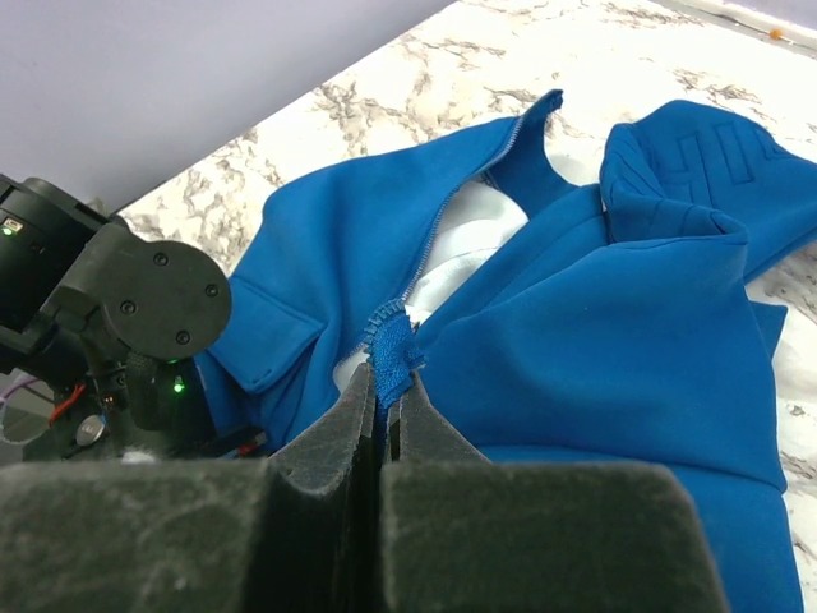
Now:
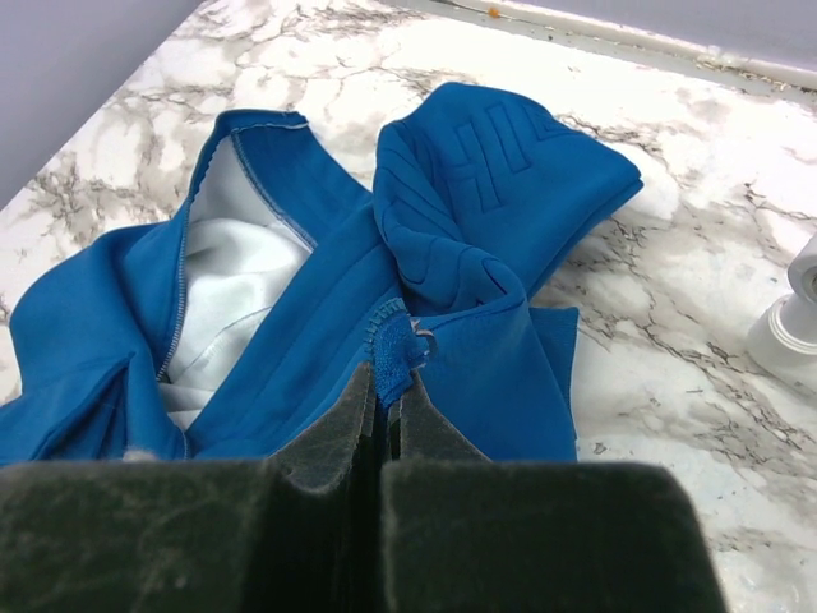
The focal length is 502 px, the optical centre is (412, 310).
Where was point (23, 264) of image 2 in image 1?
[300, 146]
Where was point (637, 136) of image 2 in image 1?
out of view
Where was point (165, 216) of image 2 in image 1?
[424, 136]
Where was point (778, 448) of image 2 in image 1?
out of view
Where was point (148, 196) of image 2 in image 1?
[413, 118]
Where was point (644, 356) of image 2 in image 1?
out of view
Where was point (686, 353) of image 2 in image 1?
out of view
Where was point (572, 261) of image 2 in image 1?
[808, 254]
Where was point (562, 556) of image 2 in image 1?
on the gripper
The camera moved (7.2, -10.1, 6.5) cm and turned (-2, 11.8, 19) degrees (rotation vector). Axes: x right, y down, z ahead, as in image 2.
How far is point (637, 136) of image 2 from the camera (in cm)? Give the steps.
Same point in image 1: out of view, so can't triangulate
Depth by eye ≈ 37.5 cm
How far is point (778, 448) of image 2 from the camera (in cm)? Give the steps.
Same point in image 1: out of view, so can't triangulate
Depth by eye ≈ 26.9 cm
